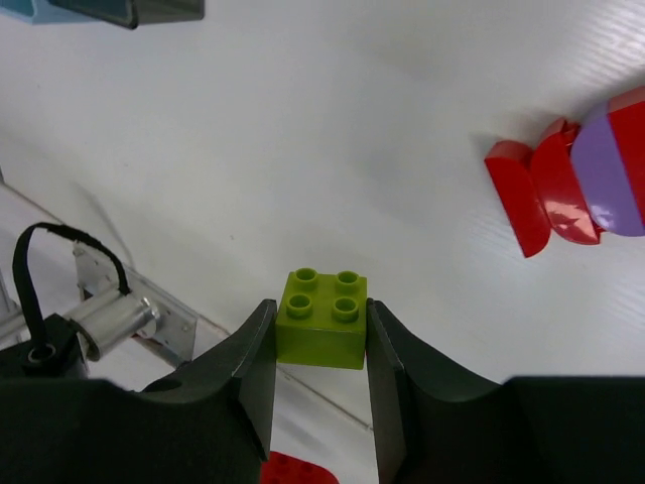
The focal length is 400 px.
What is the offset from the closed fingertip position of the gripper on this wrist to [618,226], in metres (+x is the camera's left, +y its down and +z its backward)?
(-0.145, -0.032, -0.045)

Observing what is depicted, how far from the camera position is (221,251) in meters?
0.39

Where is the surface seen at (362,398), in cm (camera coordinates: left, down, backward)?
(-3.3, 15.4, -40.2)

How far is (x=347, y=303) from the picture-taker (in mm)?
142

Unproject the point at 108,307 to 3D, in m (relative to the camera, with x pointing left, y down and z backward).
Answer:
(0.256, 0.069, -0.455)

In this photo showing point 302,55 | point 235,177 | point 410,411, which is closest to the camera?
point 410,411

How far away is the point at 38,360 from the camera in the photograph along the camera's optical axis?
1.221ft

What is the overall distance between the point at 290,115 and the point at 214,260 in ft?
0.60

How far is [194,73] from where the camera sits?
309mm

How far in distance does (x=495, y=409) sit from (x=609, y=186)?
191 millimetres

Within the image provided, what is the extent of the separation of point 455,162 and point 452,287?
9.5 cm

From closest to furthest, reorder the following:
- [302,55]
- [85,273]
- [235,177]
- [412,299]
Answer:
[302,55], [412,299], [235,177], [85,273]

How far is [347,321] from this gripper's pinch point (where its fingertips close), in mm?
16

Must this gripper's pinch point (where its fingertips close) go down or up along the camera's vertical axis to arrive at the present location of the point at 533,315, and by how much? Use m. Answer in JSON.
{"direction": "down", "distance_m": 0.026}

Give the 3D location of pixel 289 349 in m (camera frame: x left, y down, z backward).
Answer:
(0.014, 0.036, -0.139)

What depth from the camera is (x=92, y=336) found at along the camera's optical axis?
1.410 feet

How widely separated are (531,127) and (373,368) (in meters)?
0.18

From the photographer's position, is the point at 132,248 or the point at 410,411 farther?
the point at 132,248

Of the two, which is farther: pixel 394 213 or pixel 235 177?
pixel 235 177

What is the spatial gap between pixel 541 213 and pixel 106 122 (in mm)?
386

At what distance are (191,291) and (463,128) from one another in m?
0.34

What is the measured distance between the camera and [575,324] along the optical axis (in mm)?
265

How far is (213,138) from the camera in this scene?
1.085 feet

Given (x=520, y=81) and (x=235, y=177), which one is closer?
(x=520, y=81)

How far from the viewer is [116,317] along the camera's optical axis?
453 millimetres

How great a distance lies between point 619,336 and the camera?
255 mm

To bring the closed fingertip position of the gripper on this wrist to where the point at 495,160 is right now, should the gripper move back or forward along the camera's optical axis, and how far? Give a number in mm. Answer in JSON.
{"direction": "forward", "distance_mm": 62}
